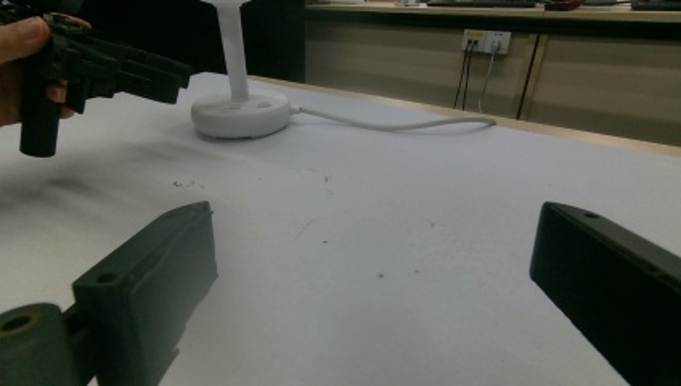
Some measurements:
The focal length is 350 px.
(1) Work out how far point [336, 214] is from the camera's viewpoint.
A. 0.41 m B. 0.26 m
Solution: B
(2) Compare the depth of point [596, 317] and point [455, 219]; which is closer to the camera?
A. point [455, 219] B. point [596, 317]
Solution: B
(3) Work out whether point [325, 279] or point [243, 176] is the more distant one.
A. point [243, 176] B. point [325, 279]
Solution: A
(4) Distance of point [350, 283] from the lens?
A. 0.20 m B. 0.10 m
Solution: A
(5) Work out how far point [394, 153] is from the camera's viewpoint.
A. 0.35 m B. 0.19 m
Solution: A
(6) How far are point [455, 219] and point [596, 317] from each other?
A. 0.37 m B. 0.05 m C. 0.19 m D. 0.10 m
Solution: C
